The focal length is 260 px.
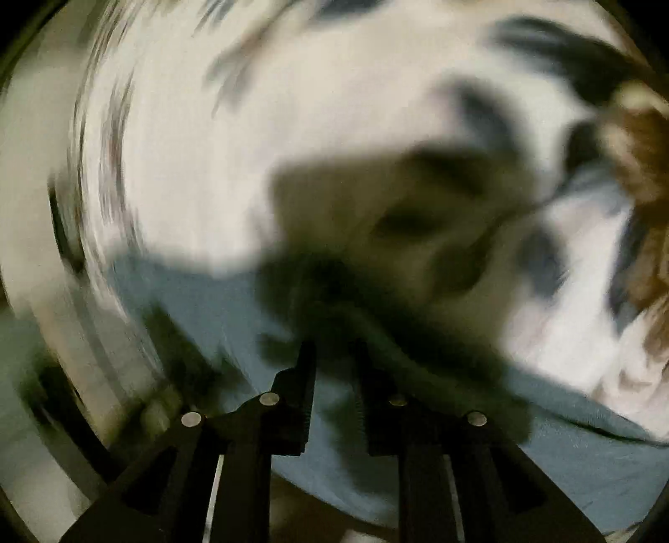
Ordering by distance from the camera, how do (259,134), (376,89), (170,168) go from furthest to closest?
(170,168)
(259,134)
(376,89)

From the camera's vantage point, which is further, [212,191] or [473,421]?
[212,191]

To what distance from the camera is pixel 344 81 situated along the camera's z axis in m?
0.066

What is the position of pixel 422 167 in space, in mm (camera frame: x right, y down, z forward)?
(29, -37, 73)

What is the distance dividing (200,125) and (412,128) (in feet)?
0.365

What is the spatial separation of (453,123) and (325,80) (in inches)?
1.79

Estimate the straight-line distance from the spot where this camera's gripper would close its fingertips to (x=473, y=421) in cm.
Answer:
7.7

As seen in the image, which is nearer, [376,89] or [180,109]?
[376,89]

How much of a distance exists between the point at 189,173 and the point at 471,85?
144 mm

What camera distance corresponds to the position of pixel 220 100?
92 millimetres

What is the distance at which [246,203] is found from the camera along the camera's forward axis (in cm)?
11.0

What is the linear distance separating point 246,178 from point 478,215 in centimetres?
9.5

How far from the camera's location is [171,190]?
0.139 m

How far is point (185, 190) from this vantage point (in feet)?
0.426

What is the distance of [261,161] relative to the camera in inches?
3.77

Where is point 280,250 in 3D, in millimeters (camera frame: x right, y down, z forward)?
(-24, -14, 112)

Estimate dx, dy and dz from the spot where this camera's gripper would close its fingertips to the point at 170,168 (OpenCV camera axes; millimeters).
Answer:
(-109, -112, 3)

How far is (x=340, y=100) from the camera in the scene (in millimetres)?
73

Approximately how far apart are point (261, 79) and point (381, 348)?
0.126m

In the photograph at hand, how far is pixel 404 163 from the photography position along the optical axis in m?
0.074

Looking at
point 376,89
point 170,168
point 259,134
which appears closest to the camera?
point 376,89

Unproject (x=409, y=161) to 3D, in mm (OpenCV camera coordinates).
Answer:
(25, -39, 74)

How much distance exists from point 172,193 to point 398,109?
0.148 metres

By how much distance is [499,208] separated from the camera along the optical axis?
68 millimetres

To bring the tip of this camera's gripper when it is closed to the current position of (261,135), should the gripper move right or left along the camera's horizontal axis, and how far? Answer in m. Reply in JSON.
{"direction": "left", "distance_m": 0.031}
